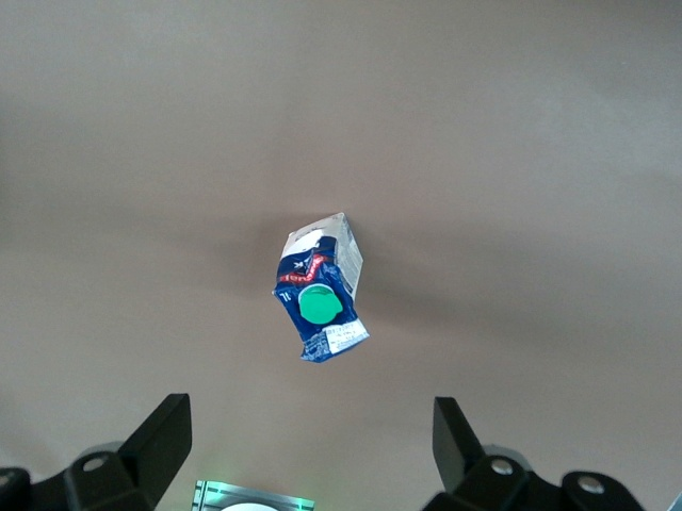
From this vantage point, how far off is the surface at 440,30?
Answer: about 43.9 cm
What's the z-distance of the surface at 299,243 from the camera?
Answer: about 43.0 cm
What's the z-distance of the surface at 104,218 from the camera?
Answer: about 51.0 cm
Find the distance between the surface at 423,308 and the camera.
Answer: about 55.2 cm
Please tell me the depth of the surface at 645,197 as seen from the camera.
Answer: about 50.0 cm
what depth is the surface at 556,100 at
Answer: about 46.3 cm
